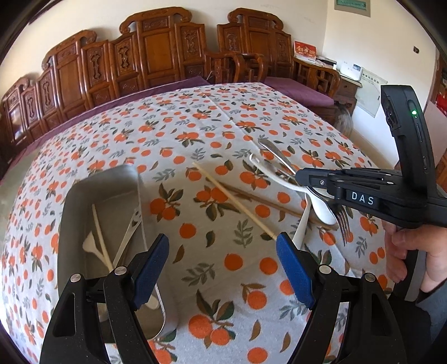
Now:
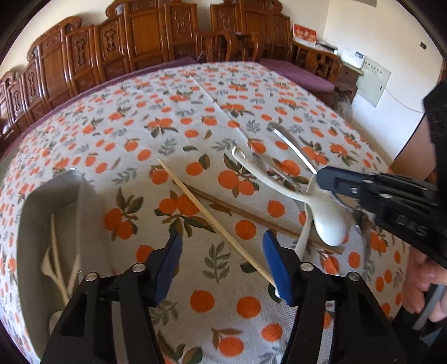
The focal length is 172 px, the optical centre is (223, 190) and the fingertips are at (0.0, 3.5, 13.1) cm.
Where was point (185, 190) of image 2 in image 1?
[217, 184]
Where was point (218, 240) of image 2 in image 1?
[243, 218]
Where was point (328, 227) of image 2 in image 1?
[324, 211]
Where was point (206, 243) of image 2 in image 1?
[235, 220]
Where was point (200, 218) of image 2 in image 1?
[228, 204]
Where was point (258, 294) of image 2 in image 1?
[275, 256]
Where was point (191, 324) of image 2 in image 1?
[225, 280]
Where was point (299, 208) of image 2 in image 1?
[301, 197]
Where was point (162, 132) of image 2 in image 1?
[191, 143]
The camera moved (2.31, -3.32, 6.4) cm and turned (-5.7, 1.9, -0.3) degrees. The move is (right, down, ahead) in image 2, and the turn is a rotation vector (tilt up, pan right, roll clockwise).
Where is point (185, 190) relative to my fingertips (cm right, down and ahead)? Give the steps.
In image 1: (217, 184)
Lens distortion: small
Without the rotation = (217, 184) rotated by (5.7, -1.9, 0.3) degrees = (211, 167)
Disparity in x = 211 − 185 = 26 px
Pixels from centre = 211 − 223 = -12 px
Depth = (focal length × move right − pixels from centre × move ahead) ÷ disparity = (172 × 2.31 − (-12) × 6.4) ÷ 26 = (397.32 − (-76.8)) ÷ 26 = 474.12 ÷ 26 = 18.2 cm
Right of the camera = (x − centre x) × depth ÷ focal length = (185 − 223) × 18.2 ÷ 172 = -4.0 cm
Down from the camera = (y − centre y) × depth ÷ focal length = (190 − 190) × 18.2 ÷ 172 = 0.0 cm
From the fingertips = (right, down, depth) − fingertips = (-4.0, 0.0, 18.2) − (0.0, 3.5, 13.1) = (-4.0, -3.5, 5.1) cm
Between the fingers? no
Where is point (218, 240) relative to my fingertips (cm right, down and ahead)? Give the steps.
In image 1: (243, 218)
Lens distortion: small
Without the rotation = (243, 218) rotated by (5.7, -1.9, 0.3) degrees = (237, 201)
Disparity in y = 201 − 240 = -39 px
Pixels from centre = 201 − 190 = 11 px
Depth = (focal length × move down − pixels from centre × move ahead) ÷ disparity = (172 × (-3.32) − 11 × 6.4) ÷ (-39) = (-571.04 − 70.4) ÷ (-39) = -641.44 ÷ (-39) = 16.4 cm
Right of the camera ≈ -0.4 cm
Down from the camera ≈ 4.9 cm
From the fingertips = (right, down, depth) − fingertips = (-0.4, 4.9, 16.4) − (0.0, 3.5, 13.1) = (-0.4, 1.4, 3.3) cm
Between the fingers? no
